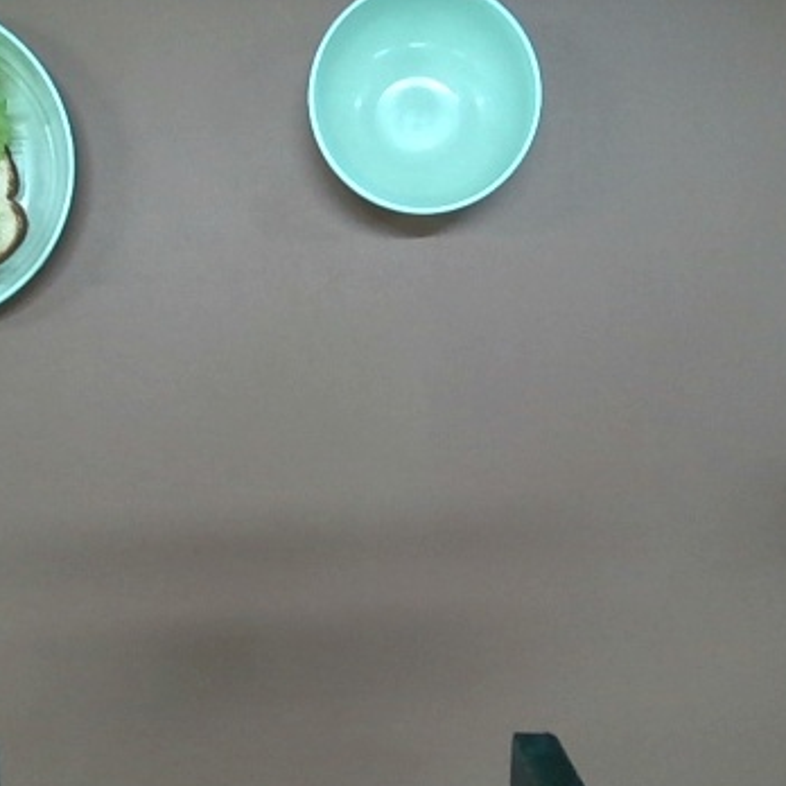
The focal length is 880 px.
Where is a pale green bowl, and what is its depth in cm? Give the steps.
Position in the image: (428, 73)
Endpoints: (308, 95), (540, 95)
Apparent span = 540 − 308 = 232 px
Actual span ≈ 13.5 cm
Depth = focal length × actual span / apparent span = 880 × 13.5 / 232 = 51.2 cm
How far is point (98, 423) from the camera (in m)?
0.573
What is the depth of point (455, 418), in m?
0.574
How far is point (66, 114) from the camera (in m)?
0.557
